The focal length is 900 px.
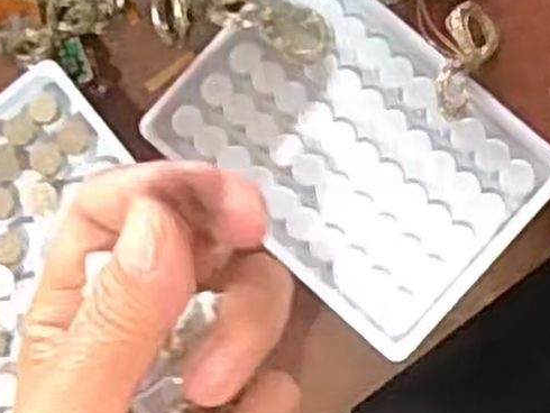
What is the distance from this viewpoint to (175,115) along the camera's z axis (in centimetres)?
34.4

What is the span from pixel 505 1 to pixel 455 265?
0.335 feet

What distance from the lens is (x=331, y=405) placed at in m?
0.323

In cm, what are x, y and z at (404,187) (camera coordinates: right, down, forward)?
(4.8, -0.7, 32.7)

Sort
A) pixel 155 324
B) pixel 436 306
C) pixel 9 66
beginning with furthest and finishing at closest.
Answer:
pixel 9 66 → pixel 436 306 → pixel 155 324

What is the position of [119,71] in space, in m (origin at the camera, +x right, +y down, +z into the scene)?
(-0.059, -0.051, 0.357)

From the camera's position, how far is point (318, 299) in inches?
12.77

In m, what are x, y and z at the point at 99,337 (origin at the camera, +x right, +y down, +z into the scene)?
(-0.041, 0.031, 0.214)

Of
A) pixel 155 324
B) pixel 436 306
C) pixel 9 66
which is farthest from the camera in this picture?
pixel 9 66

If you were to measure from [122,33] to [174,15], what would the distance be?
0.086 ft

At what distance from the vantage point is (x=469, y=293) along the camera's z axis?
0.318 metres

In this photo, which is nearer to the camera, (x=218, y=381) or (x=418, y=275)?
(x=218, y=381)

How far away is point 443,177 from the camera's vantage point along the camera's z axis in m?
0.325

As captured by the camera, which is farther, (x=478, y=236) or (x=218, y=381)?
(x=478, y=236)

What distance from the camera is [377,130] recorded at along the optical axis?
0.331 m

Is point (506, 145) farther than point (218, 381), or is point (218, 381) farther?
point (506, 145)

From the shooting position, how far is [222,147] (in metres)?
0.336

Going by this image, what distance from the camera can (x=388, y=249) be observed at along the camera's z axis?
32.6 centimetres

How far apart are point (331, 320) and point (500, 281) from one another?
0.063 meters

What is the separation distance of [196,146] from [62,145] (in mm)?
48

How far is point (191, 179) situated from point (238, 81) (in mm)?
131

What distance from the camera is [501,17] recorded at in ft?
1.112

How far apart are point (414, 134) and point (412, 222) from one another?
0.032 m
